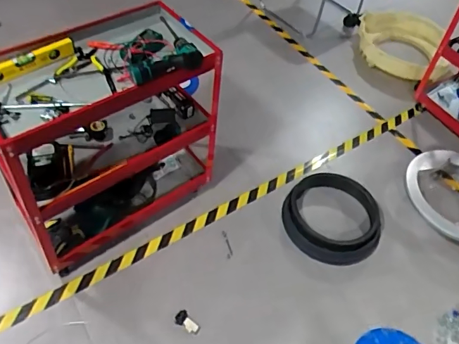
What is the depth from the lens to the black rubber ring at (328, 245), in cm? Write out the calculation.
Opposite edges: (281, 219), (381, 219)
Actual span parallel to the image plane ≈ 39.6 cm
Span in pixels = 381 - 281 = 100 px
Focal length ≈ 440 px
Distance from the camera = focal length · actual span / span in pixels = 440 · 39.6 / 100 = 174.2 cm
